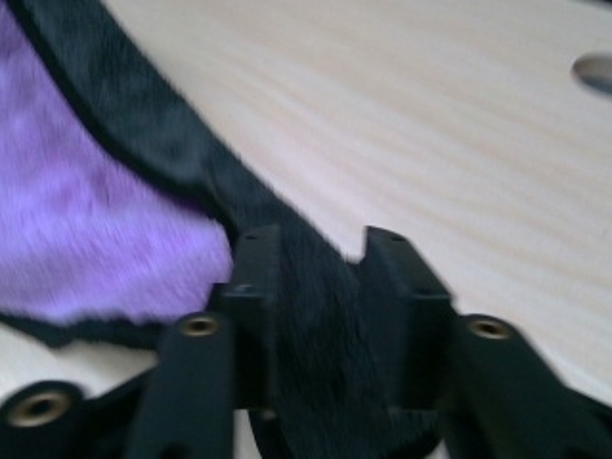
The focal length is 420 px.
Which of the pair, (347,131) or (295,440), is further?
(347,131)

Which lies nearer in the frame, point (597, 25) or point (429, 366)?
point (429, 366)

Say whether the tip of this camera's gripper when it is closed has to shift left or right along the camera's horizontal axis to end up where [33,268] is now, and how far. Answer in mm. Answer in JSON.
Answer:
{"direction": "left", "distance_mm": 112}

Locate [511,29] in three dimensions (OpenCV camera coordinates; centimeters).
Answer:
(14.7, -14.4, 30.8)

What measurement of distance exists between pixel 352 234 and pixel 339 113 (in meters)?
0.089

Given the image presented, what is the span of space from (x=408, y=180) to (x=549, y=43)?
0.562ft

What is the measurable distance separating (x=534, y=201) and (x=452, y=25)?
166 mm

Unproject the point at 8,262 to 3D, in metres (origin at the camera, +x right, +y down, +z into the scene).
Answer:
(-0.120, 0.014, 0.159)

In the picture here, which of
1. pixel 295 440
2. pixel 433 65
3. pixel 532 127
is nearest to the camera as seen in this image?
pixel 295 440

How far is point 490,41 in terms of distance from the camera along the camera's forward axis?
0.299 metres

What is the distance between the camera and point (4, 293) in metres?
0.163

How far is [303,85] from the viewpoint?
0.891 ft

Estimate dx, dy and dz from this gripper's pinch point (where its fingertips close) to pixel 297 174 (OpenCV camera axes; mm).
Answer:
(-6, -36, 113)

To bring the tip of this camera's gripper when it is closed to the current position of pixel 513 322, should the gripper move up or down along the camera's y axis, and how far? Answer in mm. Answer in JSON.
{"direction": "down", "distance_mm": 32}

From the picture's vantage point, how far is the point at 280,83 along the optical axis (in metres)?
0.273

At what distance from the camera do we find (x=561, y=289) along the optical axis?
0.188m

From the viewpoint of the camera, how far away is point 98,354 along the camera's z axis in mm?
167

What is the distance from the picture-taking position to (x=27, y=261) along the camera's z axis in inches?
6.31

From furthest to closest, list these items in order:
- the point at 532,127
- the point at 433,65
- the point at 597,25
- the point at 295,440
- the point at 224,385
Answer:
the point at 597,25, the point at 433,65, the point at 532,127, the point at 295,440, the point at 224,385

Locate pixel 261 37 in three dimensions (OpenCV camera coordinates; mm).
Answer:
(-33, -142, 304)

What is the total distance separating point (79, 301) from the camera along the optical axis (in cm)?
16.2

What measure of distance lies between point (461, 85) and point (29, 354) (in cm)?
27.9

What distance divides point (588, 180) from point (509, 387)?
210 mm

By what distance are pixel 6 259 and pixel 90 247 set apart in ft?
0.106

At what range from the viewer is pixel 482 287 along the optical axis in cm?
18.8

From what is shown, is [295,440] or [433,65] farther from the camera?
[433,65]

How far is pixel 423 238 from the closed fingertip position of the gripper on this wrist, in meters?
0.105
